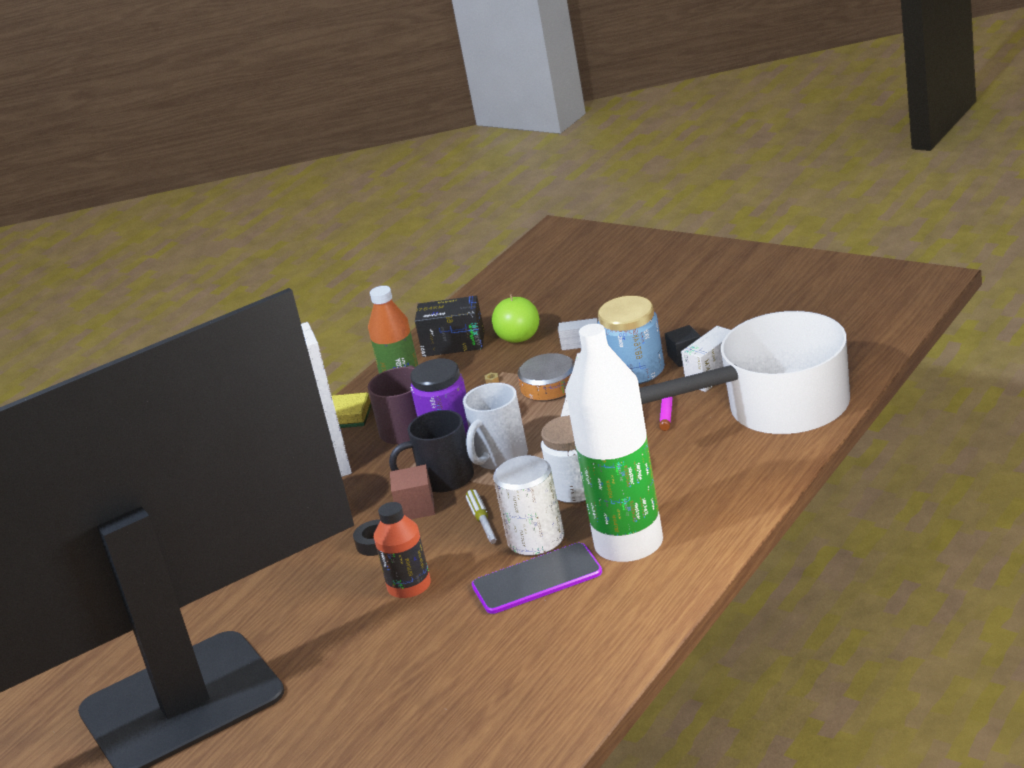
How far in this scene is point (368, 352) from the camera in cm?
467.2

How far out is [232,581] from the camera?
88.58 inches

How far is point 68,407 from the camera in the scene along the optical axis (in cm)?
205.8

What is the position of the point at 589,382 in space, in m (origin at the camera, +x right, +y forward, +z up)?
(0.093, 2.255, 0.002)

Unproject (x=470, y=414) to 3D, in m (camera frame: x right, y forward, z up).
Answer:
(-0.056, 2.570, -0.041)

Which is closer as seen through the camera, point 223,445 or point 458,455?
point 223,445

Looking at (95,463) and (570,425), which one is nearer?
(95,463)

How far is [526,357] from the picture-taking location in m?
2.857

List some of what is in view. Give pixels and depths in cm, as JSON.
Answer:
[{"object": "bottle", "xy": [401, 552], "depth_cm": 235.1}, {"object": "box", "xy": [449, 326], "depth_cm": 288.4}]

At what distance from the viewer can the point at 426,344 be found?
9.520 ft

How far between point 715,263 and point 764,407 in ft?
1.700

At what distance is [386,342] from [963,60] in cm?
293.3

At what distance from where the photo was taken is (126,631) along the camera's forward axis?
2.200 m

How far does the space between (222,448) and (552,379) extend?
0.672m

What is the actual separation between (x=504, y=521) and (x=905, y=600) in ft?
4.355

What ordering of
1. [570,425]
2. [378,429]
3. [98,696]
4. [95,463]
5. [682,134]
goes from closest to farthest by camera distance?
[95,463], [98,696], [570,425], [378,429], [682,134]

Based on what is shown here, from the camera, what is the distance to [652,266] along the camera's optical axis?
303.9cm

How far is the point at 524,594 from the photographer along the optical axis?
7.660 feet
